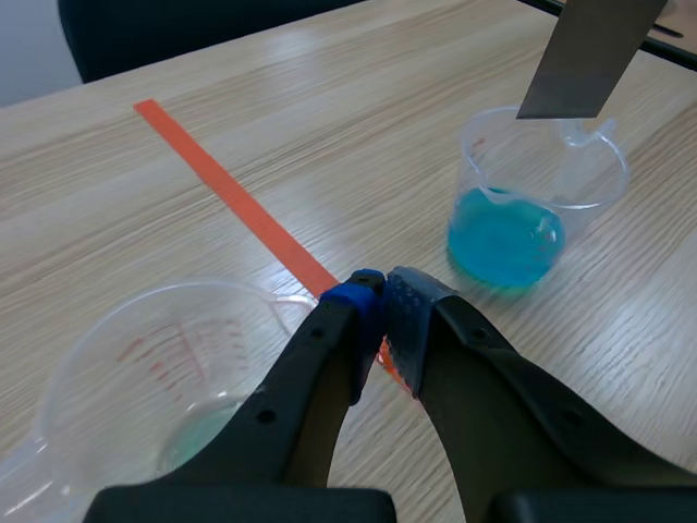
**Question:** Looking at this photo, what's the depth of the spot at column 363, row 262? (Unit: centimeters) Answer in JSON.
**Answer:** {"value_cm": 29.7}

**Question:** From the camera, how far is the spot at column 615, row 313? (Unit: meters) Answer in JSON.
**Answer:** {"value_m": 0.280}

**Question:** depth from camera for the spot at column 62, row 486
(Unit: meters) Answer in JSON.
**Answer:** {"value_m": 0.134}

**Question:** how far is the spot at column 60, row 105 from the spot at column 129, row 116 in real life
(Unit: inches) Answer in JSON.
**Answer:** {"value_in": 2.7}

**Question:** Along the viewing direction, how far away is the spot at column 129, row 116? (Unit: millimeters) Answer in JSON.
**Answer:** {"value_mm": 389}

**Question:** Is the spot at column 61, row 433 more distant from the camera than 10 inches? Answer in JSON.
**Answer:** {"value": false}

